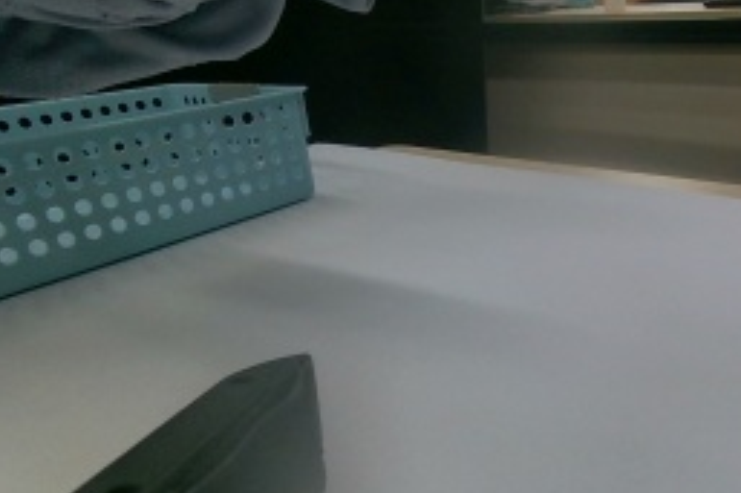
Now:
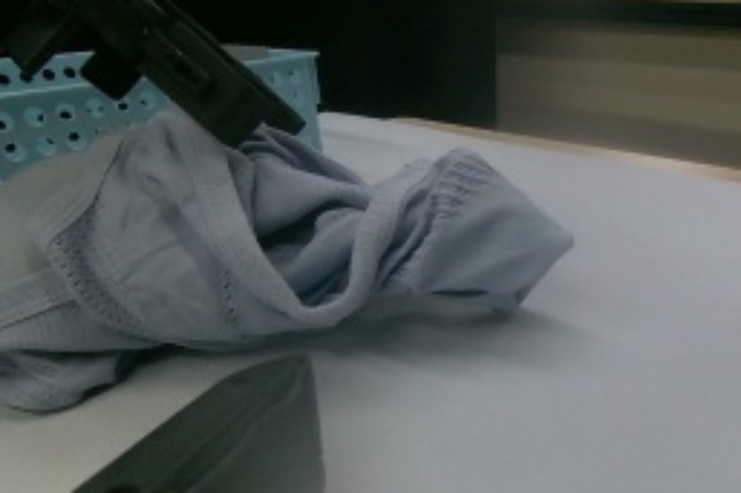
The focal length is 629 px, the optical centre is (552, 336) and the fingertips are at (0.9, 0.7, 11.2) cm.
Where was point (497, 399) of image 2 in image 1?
[493, 402]
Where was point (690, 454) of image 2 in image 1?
[679, 453]
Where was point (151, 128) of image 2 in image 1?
[146, 167]
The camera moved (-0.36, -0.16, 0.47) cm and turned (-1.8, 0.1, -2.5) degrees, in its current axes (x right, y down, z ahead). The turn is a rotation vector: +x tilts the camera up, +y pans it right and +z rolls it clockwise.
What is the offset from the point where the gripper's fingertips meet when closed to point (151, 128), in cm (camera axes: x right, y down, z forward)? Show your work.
In image 1: (146, 167)
Lens distortion: small
Corrected for the turn = (146, 167) rotated by (1.8, -0.1, 2.5) degrees = (149, 128)
Disparity in x = 149 - 151 = -2 px, too small to triangulate
Depth by eye ≈ 23.6 cm
Right of the camera ≈ -15.2 cm
Down from the camera ≈ -7.9 cm
Offset = (right, down, depth) - fingertips = (-15.2, -7.9, 23.6) - (0.9, 0.7, 11.2) = (-16.1, -8.6, 12.4) cm
Between the fingers? no
